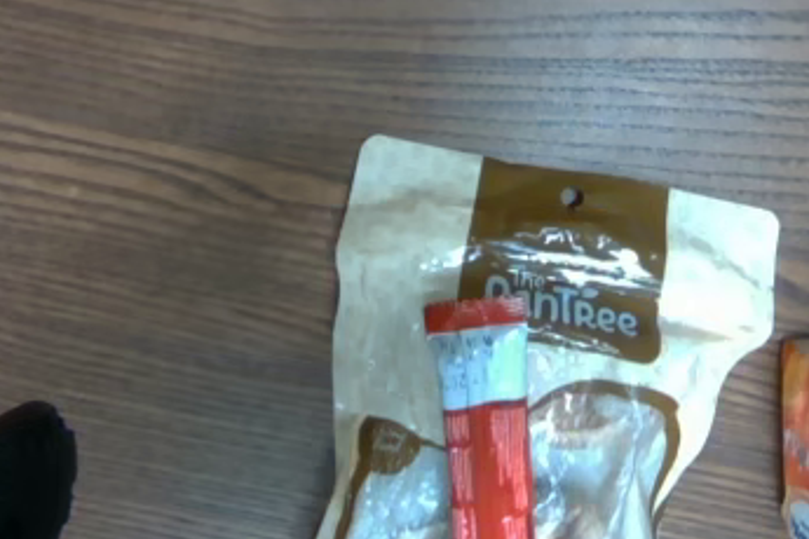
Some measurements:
Estimate the distance between the camera and the snack bag at 631,261. Measure in meters. Tell me briefly. Close to 0.265 metres.
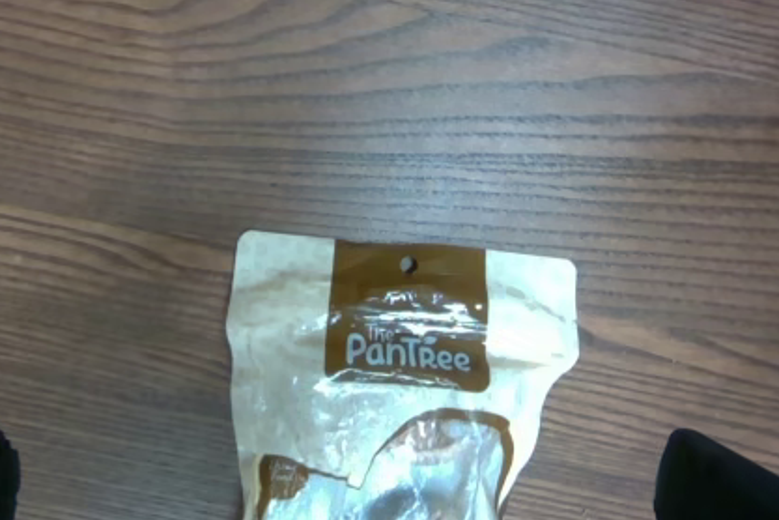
Estimate the distance between the camera and the tan snack pouch at 404,341. Measure in meters. Tell me briefly. Close to 0.260 metres.
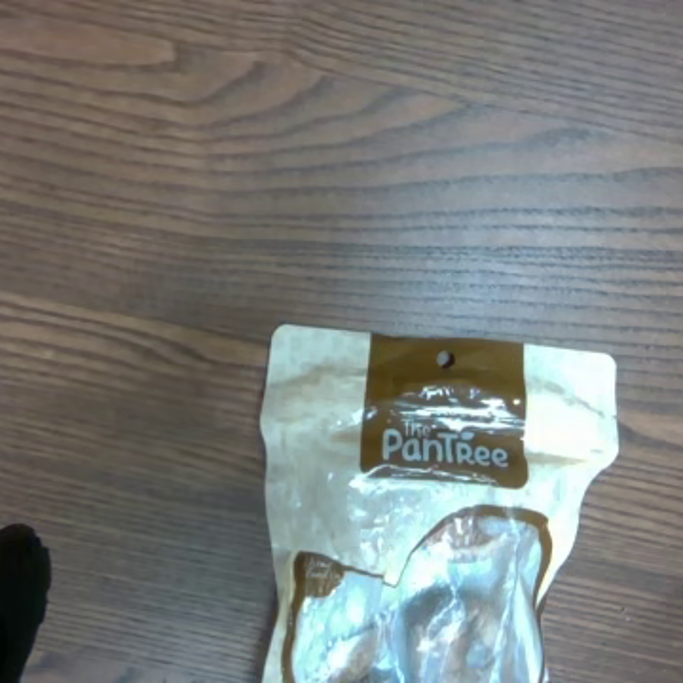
Estimate the distance between the camera and the tan snack pouch at 444,437. Measure in meters. Tell me briefly. Close to 0.260 metres.
